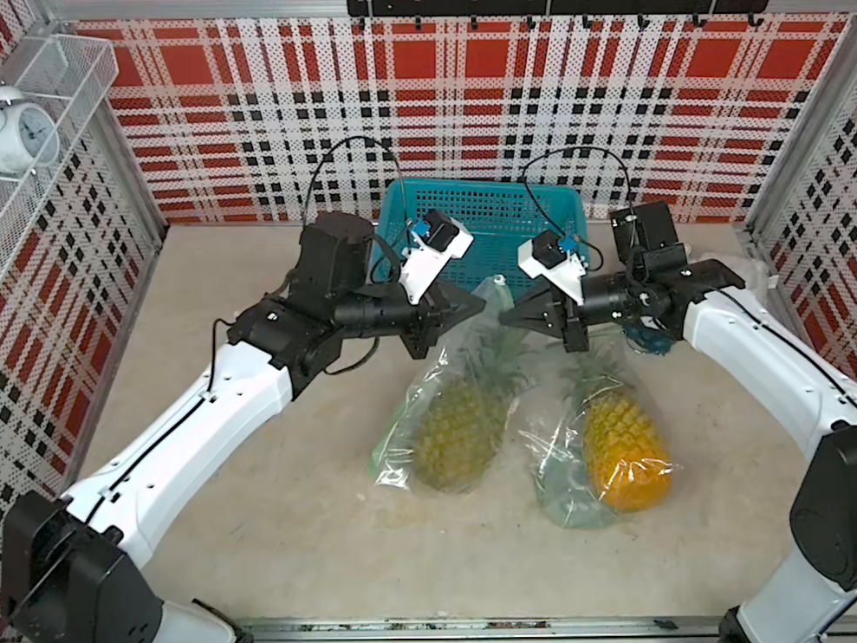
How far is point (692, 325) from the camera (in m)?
0.613
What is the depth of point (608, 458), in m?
0.837
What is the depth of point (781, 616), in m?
0.598
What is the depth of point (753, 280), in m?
0.989
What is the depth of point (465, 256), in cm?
64.5
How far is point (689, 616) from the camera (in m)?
0.811
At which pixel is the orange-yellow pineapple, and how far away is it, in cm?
(630, 452), 82.6 cm
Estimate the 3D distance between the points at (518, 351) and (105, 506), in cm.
53.2
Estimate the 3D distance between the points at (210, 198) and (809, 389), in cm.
106.2
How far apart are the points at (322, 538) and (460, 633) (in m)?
0.218
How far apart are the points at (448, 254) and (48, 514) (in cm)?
39.1
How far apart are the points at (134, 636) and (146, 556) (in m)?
0.053
